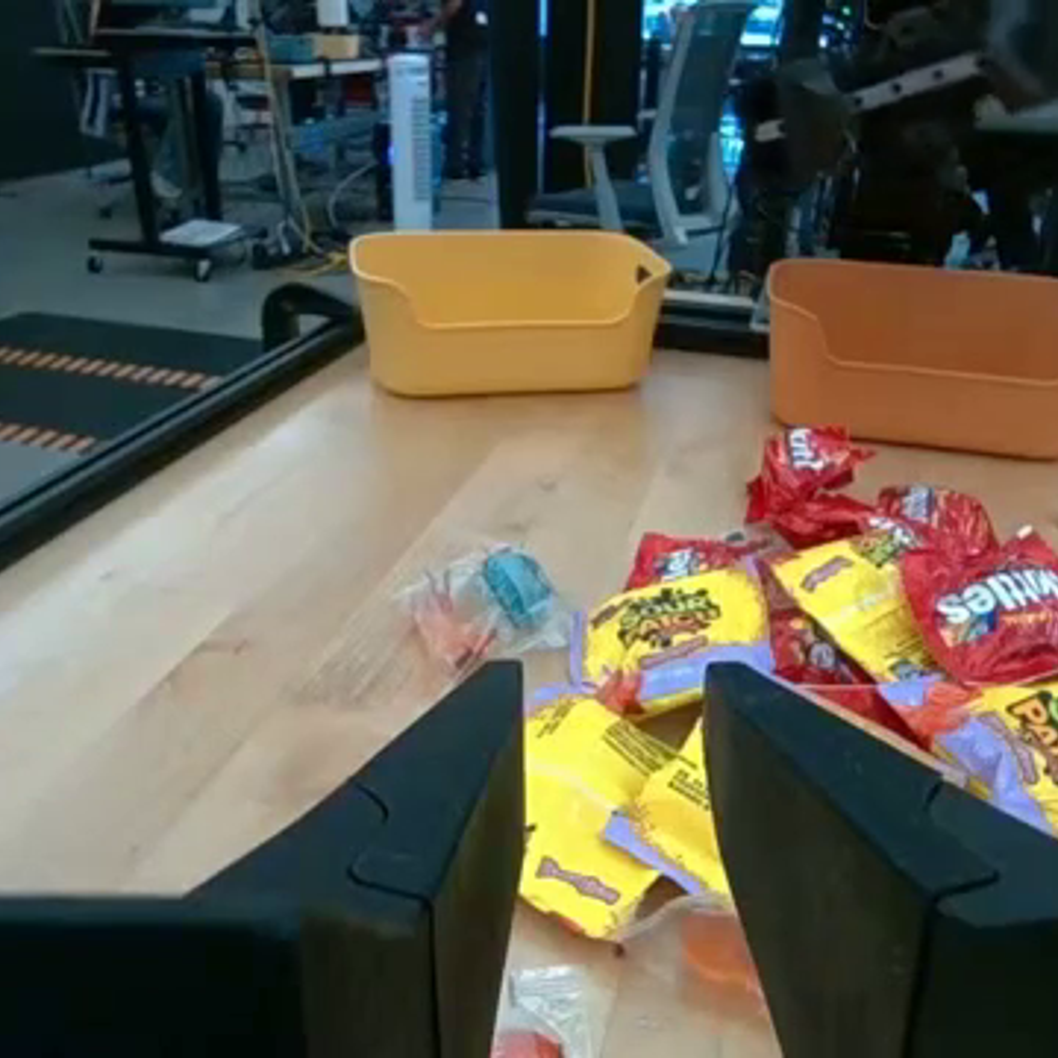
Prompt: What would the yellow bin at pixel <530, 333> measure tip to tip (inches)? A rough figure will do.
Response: approx. 7 inches

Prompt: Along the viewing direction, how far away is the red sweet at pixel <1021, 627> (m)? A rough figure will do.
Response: approx. 0.31 meters

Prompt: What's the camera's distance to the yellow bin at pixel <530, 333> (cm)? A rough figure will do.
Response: approx. 59 centimeters

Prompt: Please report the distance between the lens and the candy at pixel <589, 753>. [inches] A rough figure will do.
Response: approx. 12 inches

